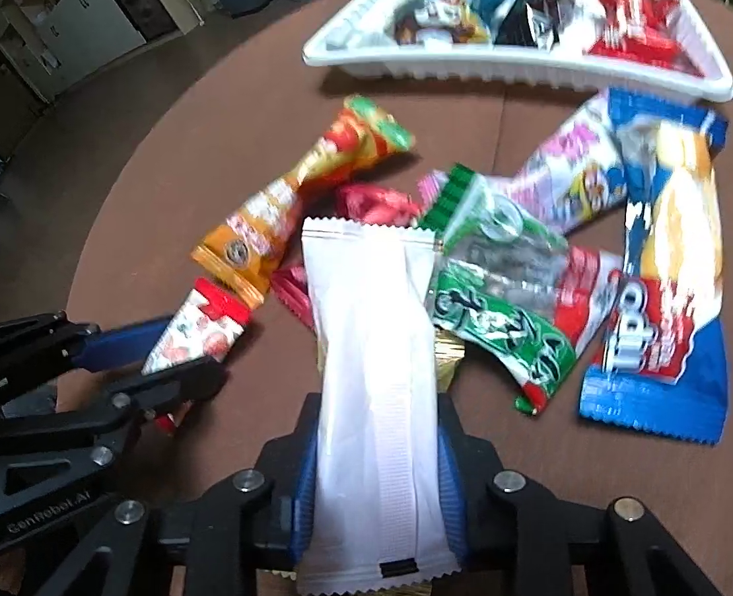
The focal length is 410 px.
What depth does the camera see the blue Tipo roll cake packet seen at 666,274 at?
Answer: about 0.103 m
Answer this for the image: the spot at 523,307 closer to the camera than the long plain white packet seen at 375,372?
Answer: nope
Checking: how far is the green packet seen at 496,305 from the pink packet seen at 566,174?
Answer: about 0.060 m
what is distance of the green packet seen at 496,305 to the camera
Answer: about 0.129 m
Find the real distance, not the image one, between the long plain white packet seen at 375,372 and the blue Tipo roll cake packet seen at 666,274.
Answer: about 0.097 m
Depth estimate for the spot at 515,197, please.
Answer: about 0.138 m
Please tell me the depth of the pink packet seen at 566,174 as seen from the camera.
Answer: about 0.136 m
The spot at 125,454 vs the spot at 265,498: is the first one nearer the camera?
Answer: nope
